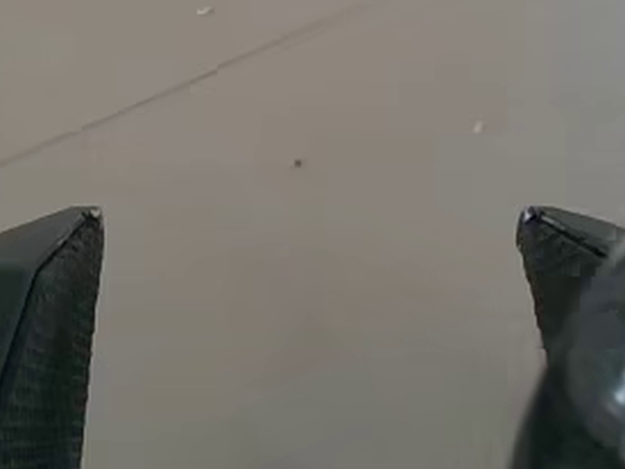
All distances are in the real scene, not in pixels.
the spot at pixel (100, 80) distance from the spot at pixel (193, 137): 5 cm
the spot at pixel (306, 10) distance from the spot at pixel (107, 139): 9 cm
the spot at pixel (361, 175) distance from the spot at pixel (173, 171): 5 cm
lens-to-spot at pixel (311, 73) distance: 25 cm
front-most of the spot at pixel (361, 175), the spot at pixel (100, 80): the spot at pixel (361, 175)
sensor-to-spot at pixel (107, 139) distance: 23 cm
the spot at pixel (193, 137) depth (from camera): 23 cm
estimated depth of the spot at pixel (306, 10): 29 cm
